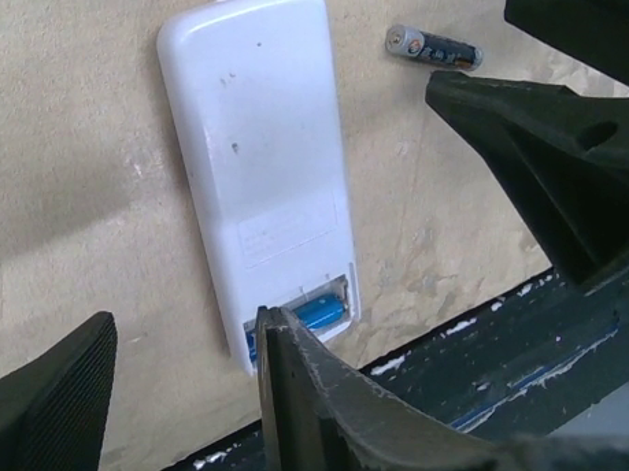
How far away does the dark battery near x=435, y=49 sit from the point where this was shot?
221mm
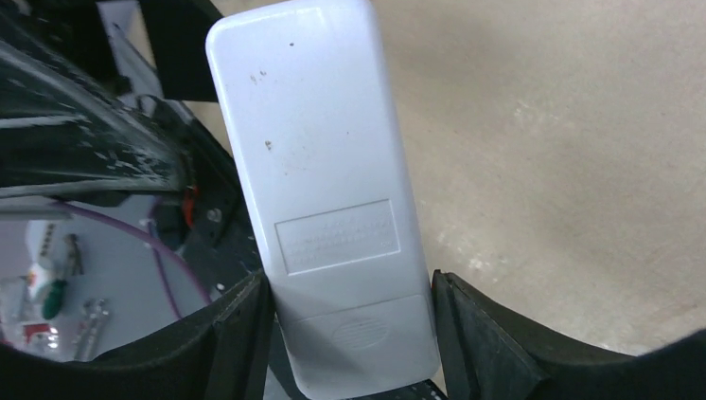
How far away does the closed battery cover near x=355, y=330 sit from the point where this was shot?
130mm
